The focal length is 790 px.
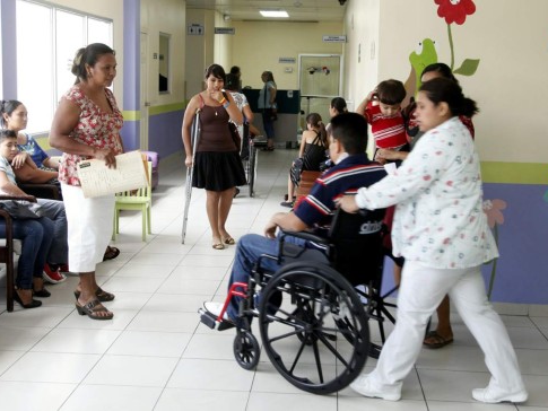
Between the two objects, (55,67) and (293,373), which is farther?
(55,67)

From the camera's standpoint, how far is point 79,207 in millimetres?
4369

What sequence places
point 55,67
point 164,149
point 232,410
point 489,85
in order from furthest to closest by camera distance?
point 164,149 → point 55,67 → point 489,85 → point 232,410

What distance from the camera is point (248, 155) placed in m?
9.34

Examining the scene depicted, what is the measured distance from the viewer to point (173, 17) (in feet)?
44.4

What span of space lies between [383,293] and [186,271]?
5.02 ft

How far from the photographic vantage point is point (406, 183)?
126 inches

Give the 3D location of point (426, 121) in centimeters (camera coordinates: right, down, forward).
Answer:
(64, -35, 334)

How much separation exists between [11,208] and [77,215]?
1.94 ft

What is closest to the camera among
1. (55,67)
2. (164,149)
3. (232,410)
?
(232,410)

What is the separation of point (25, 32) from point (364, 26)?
321 centimetres

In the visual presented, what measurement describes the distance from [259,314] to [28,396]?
3.44ft

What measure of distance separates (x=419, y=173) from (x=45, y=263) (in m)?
2.91

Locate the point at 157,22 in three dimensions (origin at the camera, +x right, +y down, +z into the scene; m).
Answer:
(-1.80, -2.84, 12.26)

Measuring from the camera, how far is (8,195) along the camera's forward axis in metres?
5.15

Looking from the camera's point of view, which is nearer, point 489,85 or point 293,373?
point 293,373

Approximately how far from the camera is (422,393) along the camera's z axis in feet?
11.6

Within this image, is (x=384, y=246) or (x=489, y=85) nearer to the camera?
(x=384, y=246)

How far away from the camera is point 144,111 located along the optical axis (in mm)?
11639

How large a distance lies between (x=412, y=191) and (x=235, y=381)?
3.93 ft

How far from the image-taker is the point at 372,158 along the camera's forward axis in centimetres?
524

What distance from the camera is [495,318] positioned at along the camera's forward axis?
3417 mm

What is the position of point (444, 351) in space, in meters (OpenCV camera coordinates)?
(0.88, 0.76, 4.13)
